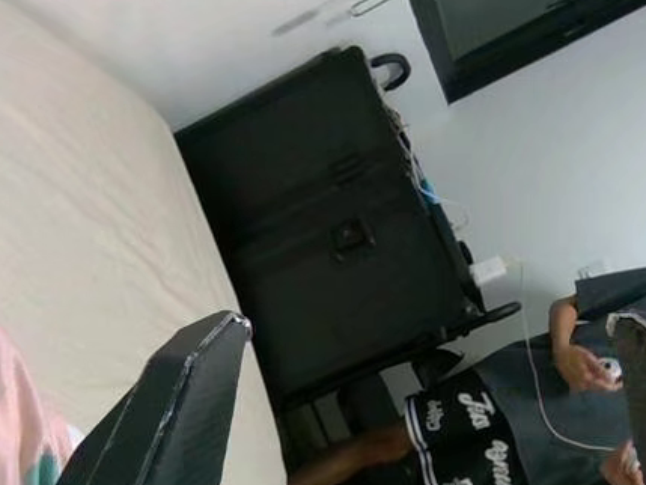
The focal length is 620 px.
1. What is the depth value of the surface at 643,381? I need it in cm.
9.6 centimeters
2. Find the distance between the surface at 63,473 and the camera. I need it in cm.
7.3 centimeters
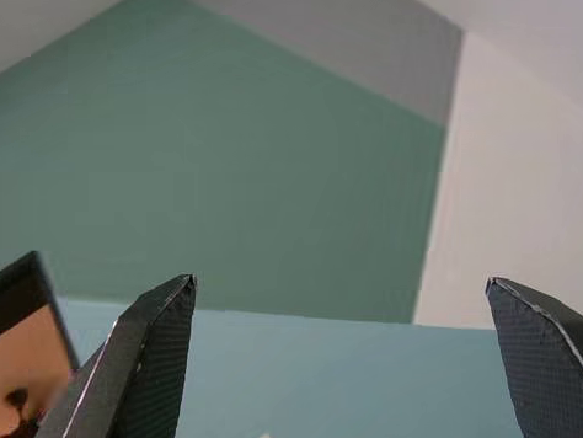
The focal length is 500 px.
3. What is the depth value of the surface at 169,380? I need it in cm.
8.8 centimeters
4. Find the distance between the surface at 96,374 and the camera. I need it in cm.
7.3 centimeters
